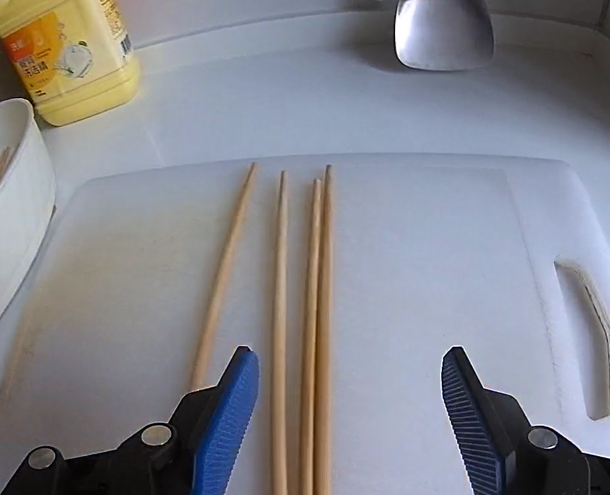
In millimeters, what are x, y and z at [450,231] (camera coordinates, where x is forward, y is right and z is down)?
(225, 84, -10)

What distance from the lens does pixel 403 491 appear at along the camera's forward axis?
0.486 feet

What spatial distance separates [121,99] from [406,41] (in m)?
0.306

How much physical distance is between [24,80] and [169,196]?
28.0 cm

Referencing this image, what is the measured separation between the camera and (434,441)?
0.159m

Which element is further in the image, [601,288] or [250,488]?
[601,288]

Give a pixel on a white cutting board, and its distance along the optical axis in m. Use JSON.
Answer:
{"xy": [413, 236], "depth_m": 0.227}

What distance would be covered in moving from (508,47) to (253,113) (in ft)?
0.980

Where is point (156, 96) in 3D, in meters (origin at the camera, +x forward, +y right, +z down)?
(0.402, -0.165, -0.164)

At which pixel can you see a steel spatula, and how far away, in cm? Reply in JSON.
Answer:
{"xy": [444, 26], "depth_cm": 31.6}

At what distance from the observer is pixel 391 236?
0.228m

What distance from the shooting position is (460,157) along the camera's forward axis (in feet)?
0.861

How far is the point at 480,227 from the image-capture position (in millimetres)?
225

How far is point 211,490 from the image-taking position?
0.237 ft

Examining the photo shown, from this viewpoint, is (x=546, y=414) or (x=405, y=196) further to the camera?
(x=405, y=196)

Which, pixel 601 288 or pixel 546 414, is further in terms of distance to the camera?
pixel 601 288

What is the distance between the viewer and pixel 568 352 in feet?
0.559

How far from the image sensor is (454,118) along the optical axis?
306mm

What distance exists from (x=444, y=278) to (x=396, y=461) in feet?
0.325
